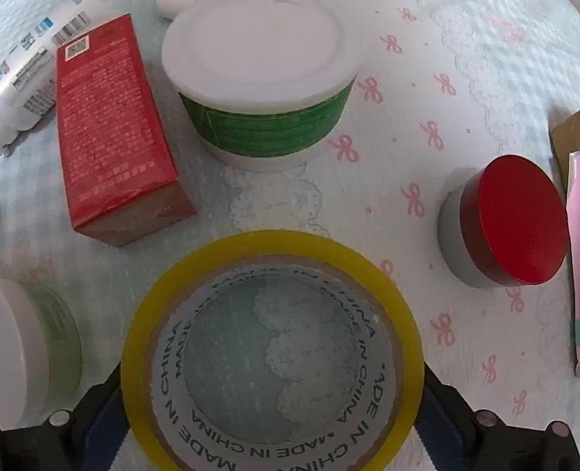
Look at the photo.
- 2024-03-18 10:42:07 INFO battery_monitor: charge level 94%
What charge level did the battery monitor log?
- 94%
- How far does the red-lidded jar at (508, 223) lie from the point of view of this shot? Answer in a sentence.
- The camera is separated from the red-lidded jar at (508, 223) by 9.4 centimetres.
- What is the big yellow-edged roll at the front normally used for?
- It is tape, used for sticking or sealing things together.
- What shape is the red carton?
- A rectangular box
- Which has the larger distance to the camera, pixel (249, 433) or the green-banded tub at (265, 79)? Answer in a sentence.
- Between pixel (249, 433) and the green-banded tub at (265, 79), the object deeper in the scene is pixel (249, 433).
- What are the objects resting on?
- A pale cloth with a bow pattern
